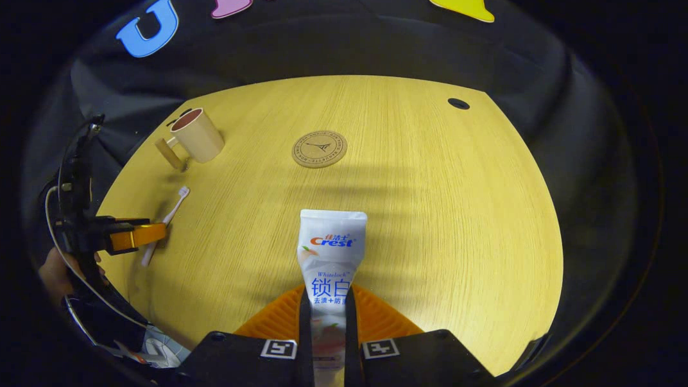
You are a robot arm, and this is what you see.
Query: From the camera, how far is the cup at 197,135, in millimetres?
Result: approx. 304 mm
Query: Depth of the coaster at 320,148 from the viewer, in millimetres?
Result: approx. 340 mm
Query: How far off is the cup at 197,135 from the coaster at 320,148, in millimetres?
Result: approx. 243 mm
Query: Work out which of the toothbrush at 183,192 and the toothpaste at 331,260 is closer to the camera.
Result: the toothpaste
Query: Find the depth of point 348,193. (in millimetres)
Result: approx. 288 mm
